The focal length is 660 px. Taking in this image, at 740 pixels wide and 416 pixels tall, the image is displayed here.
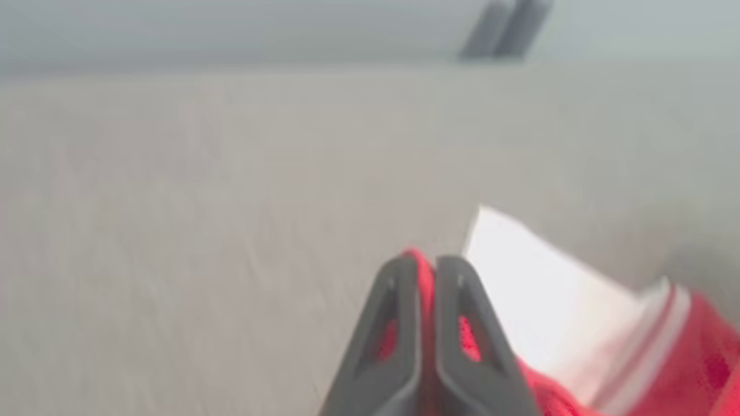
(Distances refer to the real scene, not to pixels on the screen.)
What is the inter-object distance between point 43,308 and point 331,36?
39.6 cm

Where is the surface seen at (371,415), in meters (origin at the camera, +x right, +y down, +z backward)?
(0.000, 0.023, -0.075)

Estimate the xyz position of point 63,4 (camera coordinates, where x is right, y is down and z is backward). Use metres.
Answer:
(-0.232, -0.154, -0.519)

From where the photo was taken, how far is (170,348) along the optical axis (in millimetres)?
320

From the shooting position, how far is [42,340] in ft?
1.019

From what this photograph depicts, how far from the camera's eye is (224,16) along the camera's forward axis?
57.9 centimetres

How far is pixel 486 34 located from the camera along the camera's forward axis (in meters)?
0.711

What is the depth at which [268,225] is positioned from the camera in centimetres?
35.4

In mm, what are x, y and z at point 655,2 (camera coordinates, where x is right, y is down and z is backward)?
(350, -252, -778)

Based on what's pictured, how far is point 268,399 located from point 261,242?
0.083m

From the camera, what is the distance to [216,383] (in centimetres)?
31.5

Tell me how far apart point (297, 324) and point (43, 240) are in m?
0.125

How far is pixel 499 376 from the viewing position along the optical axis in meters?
0.078

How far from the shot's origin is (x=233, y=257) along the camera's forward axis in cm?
35.4

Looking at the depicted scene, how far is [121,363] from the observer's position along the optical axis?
1.021 ft
